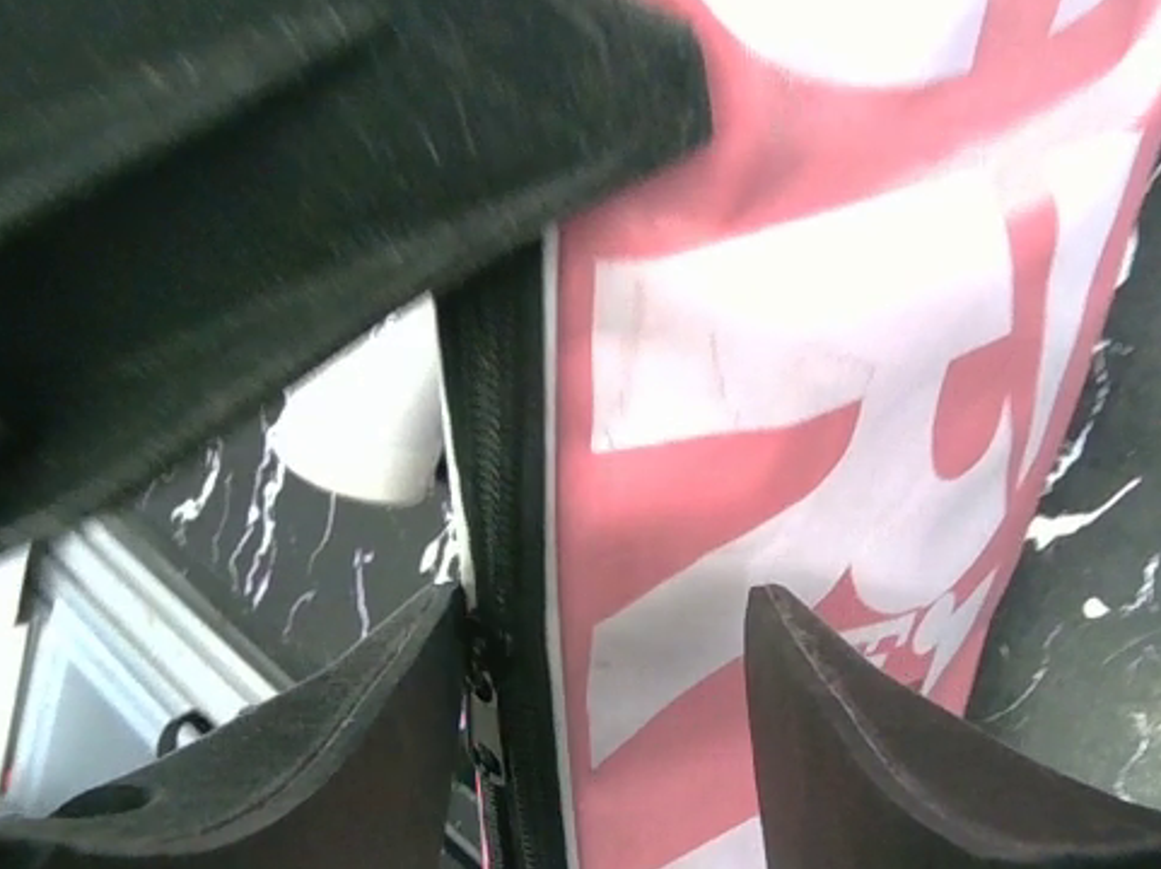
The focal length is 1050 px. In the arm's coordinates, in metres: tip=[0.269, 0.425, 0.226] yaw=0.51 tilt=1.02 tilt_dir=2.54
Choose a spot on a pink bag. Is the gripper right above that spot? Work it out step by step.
Pink bag: at (838, 293)
Going straight down, the gripper lands at: (605, 613)
Offset right in the picture ≈ 0.032 m
Offset up in the picture ≈ 0.044 m
Picture right, in the arm's axes = (cos(yaw), sin(yaw)) = (cos(0.51), sin(0.51)) = (0.873, 0.488)
Picture up, in the arm's axes = (-sin(yaw), cos(yaw)) = (-0.488, 0.873)
Move = offset right × picture right + offset up × picture up = 0.032 × (0.873, 0.488) + 0.044 × (-0.488, 0.873) = (0.006, 0.054) m
Goal = tip + move = (0.269, 0.425) + (0.006, 0.054) = (0.275, 0.479) m
Length of the move = √(0.006² + 0.054²) = 0.054 m
Lined up (within 0.02 m)? 0.054 ≥ 0.02, so no
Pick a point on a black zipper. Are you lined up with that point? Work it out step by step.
Black zipper: at (491, 312)
Going straight down, the gripper lands at: (605, 613)
Offset right in the picture ≈ 0.012 m (measured in the arm's xy plane; from this camera angle, the point appears left of the landing spot)
Offset up in the picture ≈ 0.037 m
Picture right, in the arm's axes = (cos(yaw), sin(yaw)) = (cos(0.51), sin(0.51)) = (0.873, 0.488)
Picture up, in the arm's axes = (-sin(yaw), cos(yaw)) = (-0.488, 0.873)
Move = offset right × picture right + offset up × picture up = 0.012 × (0.873, 0.488) + 0.037 × (-0.488, 0.873) = (-0.008, 0.038) m
Goal = tip + move = (0.269, 0.425) + (-0.008, 0.038) = (0.261, 0.463) m
Length of the move = √((-0.008)² + 0.038²) = 0.039 m
Lined up (within 0.02 m)? 0.039 ≥ 0.02, so no
